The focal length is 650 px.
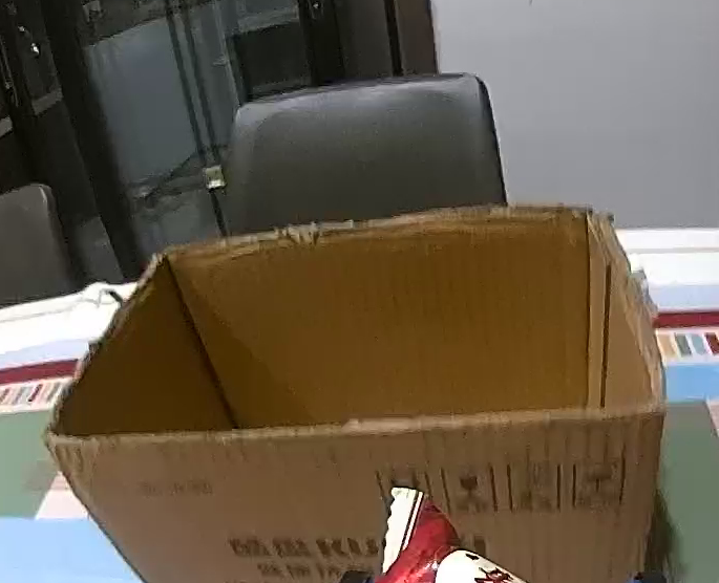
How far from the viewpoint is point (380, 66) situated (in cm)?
135.8

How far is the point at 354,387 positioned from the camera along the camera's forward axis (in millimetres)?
375

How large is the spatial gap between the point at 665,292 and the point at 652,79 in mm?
841

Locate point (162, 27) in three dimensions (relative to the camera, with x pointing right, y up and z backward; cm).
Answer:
(-48.6, 62.9, -140.0)

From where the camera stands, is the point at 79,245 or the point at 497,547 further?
the point at 79,245

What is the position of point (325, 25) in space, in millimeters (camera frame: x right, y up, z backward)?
(-94, 574, -1320)

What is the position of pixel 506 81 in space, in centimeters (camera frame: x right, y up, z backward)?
(27.0, 42.4, -121.6)

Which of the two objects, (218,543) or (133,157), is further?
(133,157)

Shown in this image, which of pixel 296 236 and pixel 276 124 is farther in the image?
pixel 276 124

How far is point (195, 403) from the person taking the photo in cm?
36.1

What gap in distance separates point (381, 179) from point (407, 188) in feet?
0.123

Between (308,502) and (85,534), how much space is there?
25.6 centimetres

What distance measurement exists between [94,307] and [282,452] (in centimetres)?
55.2

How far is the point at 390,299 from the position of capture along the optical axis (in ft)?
1.114

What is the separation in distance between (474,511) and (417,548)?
0.353ft

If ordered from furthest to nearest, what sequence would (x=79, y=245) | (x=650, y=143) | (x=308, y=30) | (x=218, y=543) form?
1. (x=79, y=245)
2. (x=308, y=30)
3. (x=650, y=143)
4. (x=218, y=543)

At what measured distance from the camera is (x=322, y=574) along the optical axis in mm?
244

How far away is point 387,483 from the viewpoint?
206mm

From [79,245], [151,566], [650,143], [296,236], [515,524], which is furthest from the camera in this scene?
[79,245]

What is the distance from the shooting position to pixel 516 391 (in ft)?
1.176

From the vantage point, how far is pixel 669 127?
3.897ft

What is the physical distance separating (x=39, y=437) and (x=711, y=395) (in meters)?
0.526

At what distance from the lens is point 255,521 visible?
230mm
